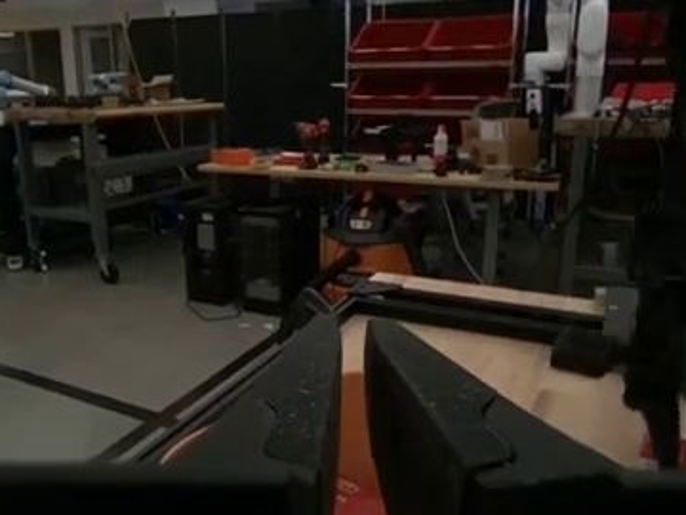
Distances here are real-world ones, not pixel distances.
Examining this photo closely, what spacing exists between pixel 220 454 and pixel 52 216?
3.663 meters

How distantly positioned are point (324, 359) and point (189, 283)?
309.6 centimetres

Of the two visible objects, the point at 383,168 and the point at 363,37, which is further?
the point at 363,37

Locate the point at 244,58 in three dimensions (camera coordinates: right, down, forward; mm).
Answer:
(-671, -1353, 4123)

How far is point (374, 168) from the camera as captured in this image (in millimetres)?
2882

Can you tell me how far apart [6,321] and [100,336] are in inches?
20.39

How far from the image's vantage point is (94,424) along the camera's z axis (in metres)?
1.955

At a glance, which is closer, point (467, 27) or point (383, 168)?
point (383, 168)

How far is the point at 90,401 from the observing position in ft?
6.848

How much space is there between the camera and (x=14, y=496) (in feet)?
0.109

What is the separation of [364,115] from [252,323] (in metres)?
1.496

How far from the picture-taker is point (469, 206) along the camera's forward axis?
3.132m

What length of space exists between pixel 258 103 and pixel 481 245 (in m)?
1.840

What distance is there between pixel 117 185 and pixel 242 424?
3.698m

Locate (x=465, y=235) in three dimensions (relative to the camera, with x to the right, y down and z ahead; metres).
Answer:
(0.610, -0.111, 3.140)

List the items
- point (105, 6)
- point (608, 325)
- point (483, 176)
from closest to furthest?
point (608, 325)
point (483, 176)
point (105, 6)

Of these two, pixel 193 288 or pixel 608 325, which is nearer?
pixel 608 325

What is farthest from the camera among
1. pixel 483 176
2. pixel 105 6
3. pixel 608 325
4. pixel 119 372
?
pixel 105 6

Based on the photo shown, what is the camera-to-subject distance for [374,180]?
8.899 ft

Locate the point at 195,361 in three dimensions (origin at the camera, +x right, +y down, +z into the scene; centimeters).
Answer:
(-58.7, 41.0, 242.0)

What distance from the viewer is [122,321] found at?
278.4 cm

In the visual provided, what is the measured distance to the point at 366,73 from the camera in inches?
143.76

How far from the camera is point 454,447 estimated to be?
0.065m
